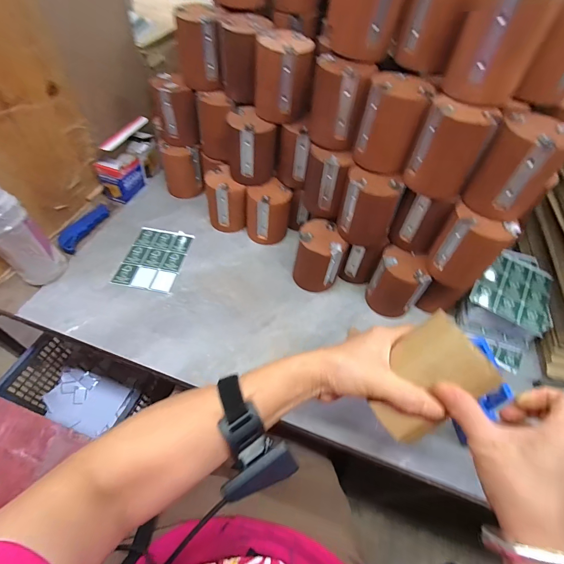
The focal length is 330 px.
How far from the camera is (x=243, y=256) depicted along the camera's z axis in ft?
2.002

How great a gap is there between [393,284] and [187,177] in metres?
0.451

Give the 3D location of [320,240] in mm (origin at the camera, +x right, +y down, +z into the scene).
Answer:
(60, -65, 515)

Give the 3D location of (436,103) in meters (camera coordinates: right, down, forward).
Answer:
(0.177, -0.204, 0.378)

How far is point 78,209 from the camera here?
634 mm

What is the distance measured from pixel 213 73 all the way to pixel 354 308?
0.458 metres

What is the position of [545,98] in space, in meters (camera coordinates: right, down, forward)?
(0.310, -0.216, 0.388)

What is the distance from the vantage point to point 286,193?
22.82 inches

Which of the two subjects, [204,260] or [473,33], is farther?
[204,260]

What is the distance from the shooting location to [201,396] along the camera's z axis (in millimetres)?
305

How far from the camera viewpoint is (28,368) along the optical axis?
91.9 cm

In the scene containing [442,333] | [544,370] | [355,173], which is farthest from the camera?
[544,370]

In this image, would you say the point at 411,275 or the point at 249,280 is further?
the point at 249,280

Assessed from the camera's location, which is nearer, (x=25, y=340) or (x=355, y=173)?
(x=355, y=173)

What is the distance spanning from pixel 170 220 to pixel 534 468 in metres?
0.641

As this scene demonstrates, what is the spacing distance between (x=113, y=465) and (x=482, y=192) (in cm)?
48.1

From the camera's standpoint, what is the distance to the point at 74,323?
511mm

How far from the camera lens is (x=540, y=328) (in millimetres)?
482

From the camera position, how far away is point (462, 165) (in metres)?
0.403

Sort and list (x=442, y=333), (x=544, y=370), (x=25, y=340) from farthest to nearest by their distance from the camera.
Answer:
(x=25, y=340) → (x=544, y=370) → (x=442, y=333)

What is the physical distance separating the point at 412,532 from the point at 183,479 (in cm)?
97.7

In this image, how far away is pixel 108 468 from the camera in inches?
9.72

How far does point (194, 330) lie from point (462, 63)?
489mm
